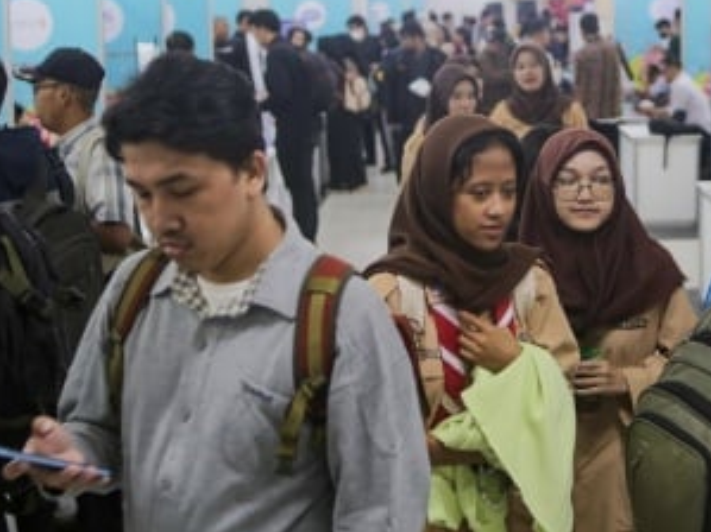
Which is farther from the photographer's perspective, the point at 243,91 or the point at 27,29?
the point at 27,29

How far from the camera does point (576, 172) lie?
3.26m

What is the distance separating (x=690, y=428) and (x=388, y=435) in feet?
2.57

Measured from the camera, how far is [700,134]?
11.6 metres

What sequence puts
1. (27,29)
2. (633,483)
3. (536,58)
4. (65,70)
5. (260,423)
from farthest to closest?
(27,29) → (536,58) → (65,70) → (633,483) → (260,423)

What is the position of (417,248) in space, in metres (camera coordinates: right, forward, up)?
(0.11, 2.98, 0.03)

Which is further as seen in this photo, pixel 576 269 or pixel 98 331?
pixel 576 269

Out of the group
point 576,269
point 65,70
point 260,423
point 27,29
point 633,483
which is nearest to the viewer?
point 260,423

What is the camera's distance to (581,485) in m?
3.07

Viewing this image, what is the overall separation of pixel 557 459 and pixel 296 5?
15972 millimetres

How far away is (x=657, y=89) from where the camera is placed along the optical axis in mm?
15560

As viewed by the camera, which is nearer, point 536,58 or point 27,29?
point 536,58

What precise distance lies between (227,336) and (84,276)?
2468 millimetres

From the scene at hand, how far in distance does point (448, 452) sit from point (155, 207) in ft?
3.40

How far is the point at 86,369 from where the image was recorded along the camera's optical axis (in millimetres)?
2195

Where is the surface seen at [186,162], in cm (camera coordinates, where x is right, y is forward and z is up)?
(-19, 196, 12)

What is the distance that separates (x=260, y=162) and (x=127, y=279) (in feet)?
0.81

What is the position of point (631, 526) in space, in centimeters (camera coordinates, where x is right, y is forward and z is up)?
(51, 308, -48)

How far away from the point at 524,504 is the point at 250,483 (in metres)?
1.01

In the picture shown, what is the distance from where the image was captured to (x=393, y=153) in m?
16.6

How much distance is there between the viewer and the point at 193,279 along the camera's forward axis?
6.77 feet

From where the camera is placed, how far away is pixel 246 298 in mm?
2003

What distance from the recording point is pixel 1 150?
385 centimetres
